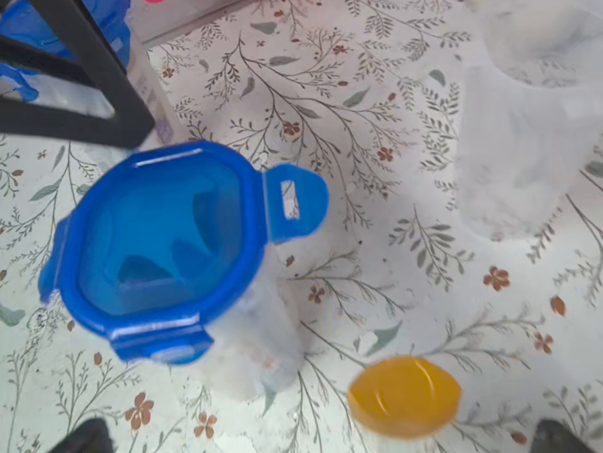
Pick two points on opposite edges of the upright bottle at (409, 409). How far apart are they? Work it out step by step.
Actual span ≈ 3.5 cm
Opposite edges: (357, 376), (442, 431)
Span in pixels = √((442 − 357)² + (431 − 376)²) = 101 px
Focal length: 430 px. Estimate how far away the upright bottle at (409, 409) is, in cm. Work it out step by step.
Depth = focal length × actual span ÷ span in pixels = 430 × 3.5 ÷ 101 = 14.9 cm
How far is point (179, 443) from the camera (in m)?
0.27
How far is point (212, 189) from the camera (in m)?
0.18
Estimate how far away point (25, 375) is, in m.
0.30
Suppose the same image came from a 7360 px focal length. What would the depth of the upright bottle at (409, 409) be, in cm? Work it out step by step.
Depth = focal length × actual span ÷ span in pixels = 7360 × 3.5 ÷ 101 = 255.0 cm
